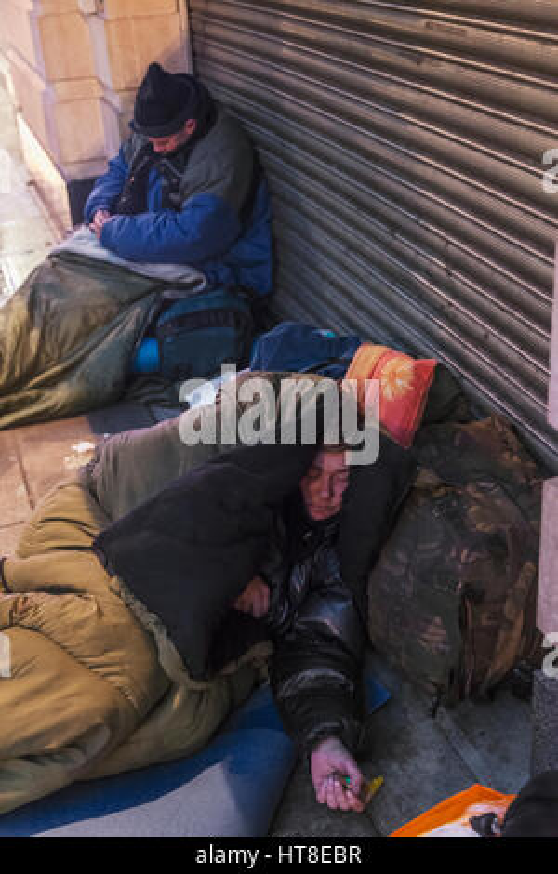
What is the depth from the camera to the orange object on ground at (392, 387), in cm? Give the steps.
Edge pixels: (430, 359), (405, 447)
True span parallel to the image plane: about 29.6 cm
Span in the image = sqrt((430 - 405)^2 + (447 - 359)^2) = 91 px
Focal length: about 970 px
Depth = focal length * true span / span in the image = 970 * 29.6 / 91 = 315.5 cm
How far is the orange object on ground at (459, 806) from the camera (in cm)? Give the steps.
Edge pixels: (391, 833), (514, 797)
True span parallel to the image plane: about 30.3 cm
Span in the image = sqrt((514 - 391)^2 + (833 - 797)^2) = 128 px
Depth = focal length * true span / span in the image = 970 * 30.3 / 128 = 229.6 cm
